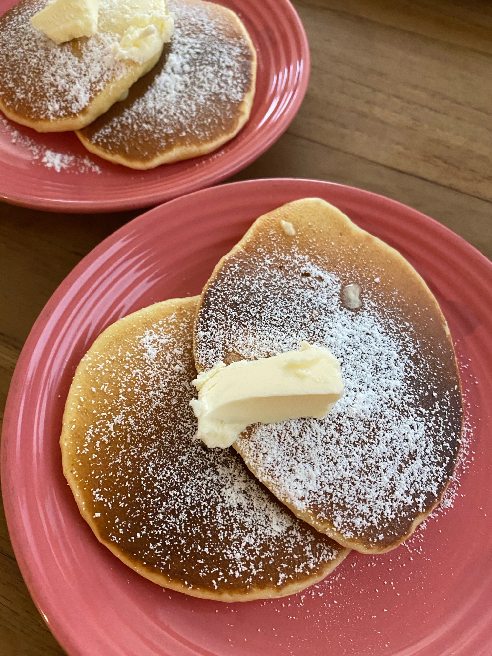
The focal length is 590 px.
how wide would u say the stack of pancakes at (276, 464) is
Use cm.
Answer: 16.7
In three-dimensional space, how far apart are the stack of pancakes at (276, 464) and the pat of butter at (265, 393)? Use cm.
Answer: 2.9
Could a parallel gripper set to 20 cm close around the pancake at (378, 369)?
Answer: Yes.
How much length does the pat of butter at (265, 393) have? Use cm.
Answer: 5.8
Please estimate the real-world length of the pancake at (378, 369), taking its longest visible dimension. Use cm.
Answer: 14.8
